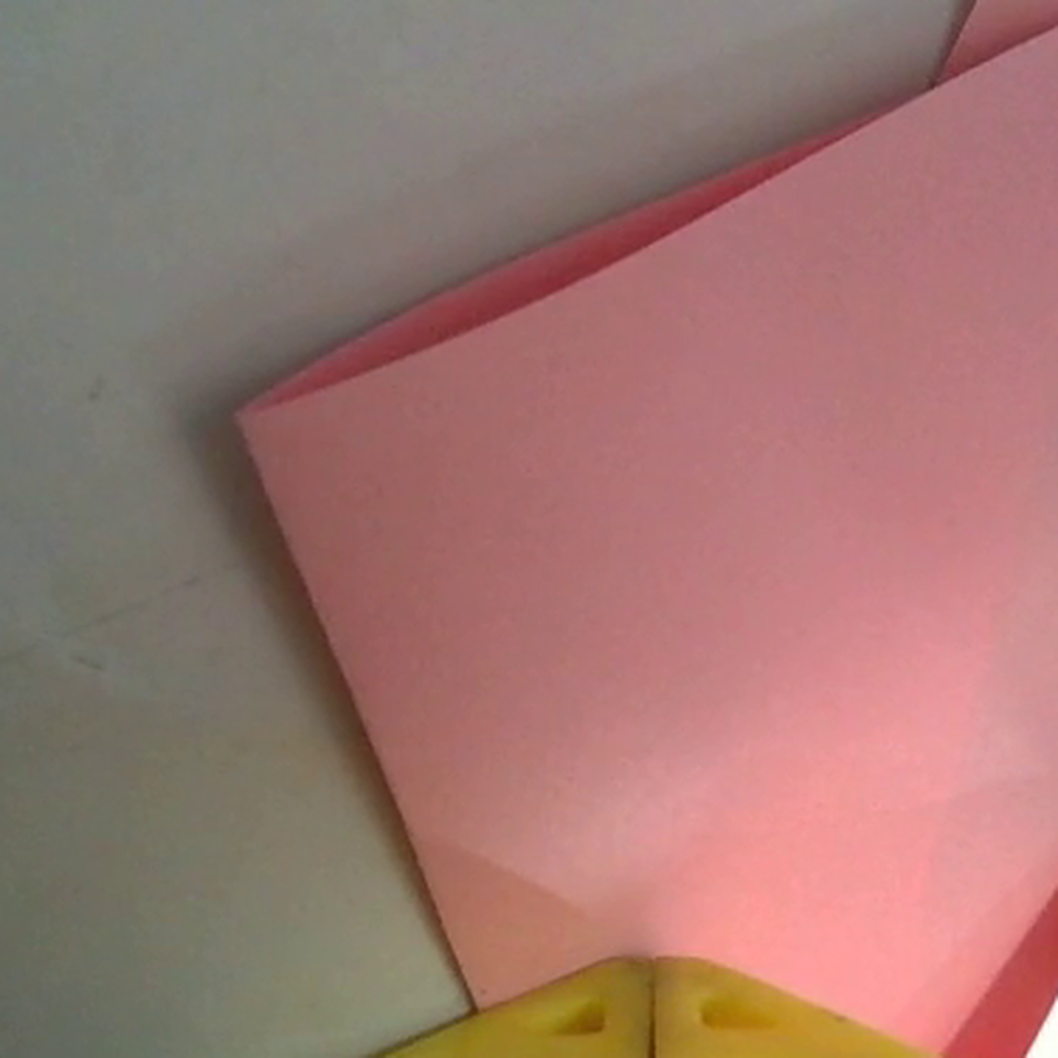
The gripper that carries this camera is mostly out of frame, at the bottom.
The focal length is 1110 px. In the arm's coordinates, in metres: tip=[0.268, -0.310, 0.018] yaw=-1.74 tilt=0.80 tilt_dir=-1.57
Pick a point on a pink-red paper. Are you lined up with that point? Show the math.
Pink-red paper: at (772, 578)
Where the gripper would land if it went straight down: (651, 1016)
Gap right in the image ≈ 0.012 m
Gap up in the image ≈ 0.037 m
Image right, in the arm's axes = (cos(yaw), sin(yaw)) = (cos(-1.74), sin(-1.74)) = (-0.168, -0.986)
Image up, in the arm's axes = (-sin(yaw), cos(yaw)) = (0.986, -0.168)
Move = gap right × image right + gap up × image up = 0.012 × (-0.168, -0.986) + 0.037 × (0.986, -0.168) = (0.034, -0.018) m
New position = tip + move = (0.268, -0.310) + (0.034, -0.018) = (0.302, -0.328) m
Length of the move = √(0.034² + (-0.018)²) = 0.038 m
Lined up (within 0.02 m)? 0.038 ≥ 0.02, so no
